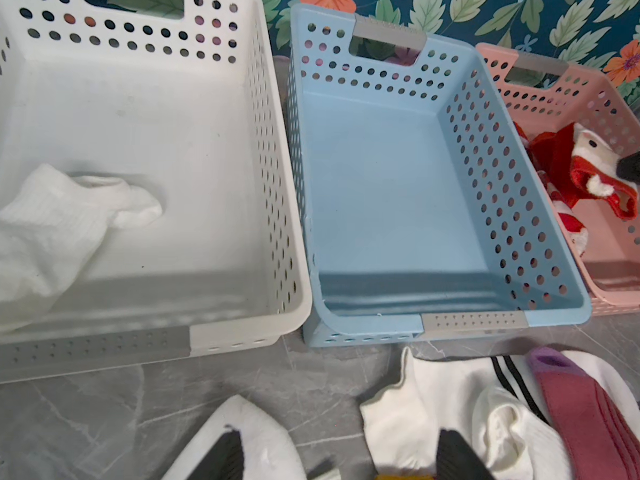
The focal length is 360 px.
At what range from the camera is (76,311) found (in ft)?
0.82

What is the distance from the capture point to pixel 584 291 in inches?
10.03

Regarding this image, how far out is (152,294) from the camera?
0.27m

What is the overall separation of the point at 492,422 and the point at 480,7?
0.44m

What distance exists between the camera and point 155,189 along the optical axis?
30.3cm

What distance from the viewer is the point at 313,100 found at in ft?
1.32

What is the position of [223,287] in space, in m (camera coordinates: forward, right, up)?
(0.279, -0.072, -0.034)

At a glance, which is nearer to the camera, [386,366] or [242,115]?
[386,366]

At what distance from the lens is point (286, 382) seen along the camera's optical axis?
0.26 metres

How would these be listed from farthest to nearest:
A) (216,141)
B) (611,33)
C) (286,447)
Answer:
1. (611,33)
2. (216,141)
3. (286,447)

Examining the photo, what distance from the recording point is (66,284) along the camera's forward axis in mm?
229

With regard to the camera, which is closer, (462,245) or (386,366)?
(386,366)

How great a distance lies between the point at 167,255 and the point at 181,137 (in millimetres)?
110

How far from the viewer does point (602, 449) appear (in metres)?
0.24

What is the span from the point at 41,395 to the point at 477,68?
45.2 centimetres

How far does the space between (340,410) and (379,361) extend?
0.156ft

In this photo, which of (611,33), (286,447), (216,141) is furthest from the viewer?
(611,33)

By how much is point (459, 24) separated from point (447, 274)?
1.037ft

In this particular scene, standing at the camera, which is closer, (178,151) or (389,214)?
(178,151)

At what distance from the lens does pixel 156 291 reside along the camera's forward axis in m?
0.27

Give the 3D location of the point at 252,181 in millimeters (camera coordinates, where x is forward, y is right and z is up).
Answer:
(328, -60, 48)

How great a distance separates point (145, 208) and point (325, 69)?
233 mm

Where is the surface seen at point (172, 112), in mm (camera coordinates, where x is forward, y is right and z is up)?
(344, -134, 109)
